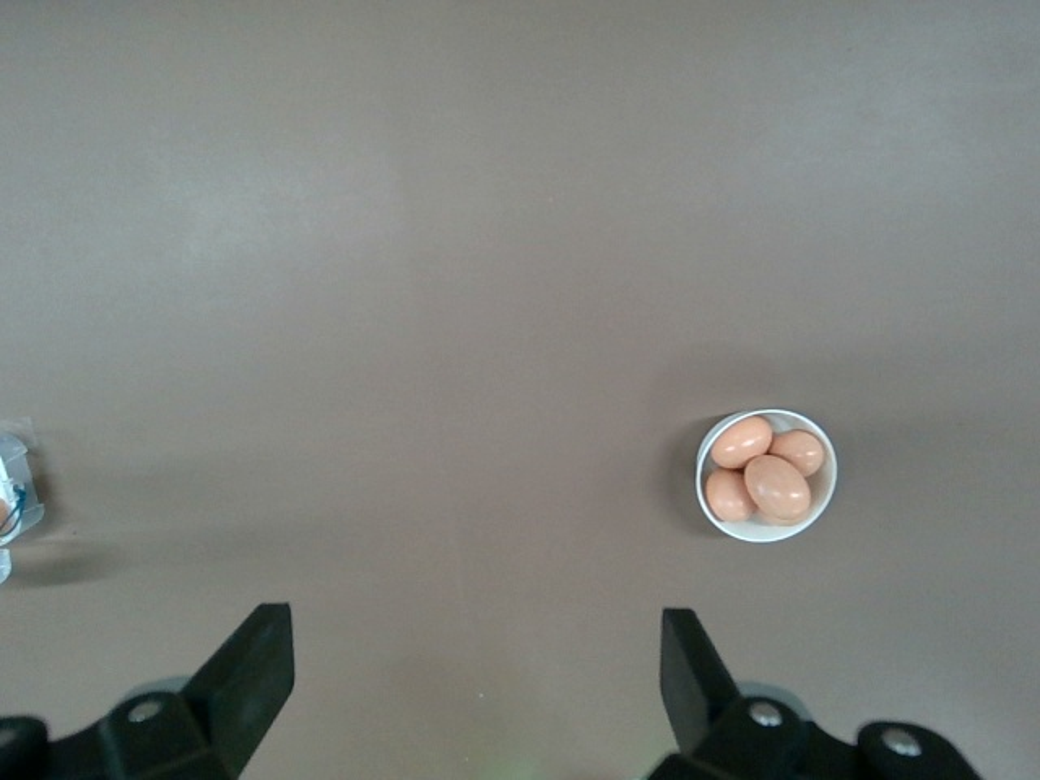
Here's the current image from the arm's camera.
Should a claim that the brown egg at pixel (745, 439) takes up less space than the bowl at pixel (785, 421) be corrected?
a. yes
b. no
b
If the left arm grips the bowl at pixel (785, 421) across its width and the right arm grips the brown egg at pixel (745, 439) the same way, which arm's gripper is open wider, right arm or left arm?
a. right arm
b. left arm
b
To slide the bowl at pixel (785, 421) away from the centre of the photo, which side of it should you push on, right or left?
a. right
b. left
b
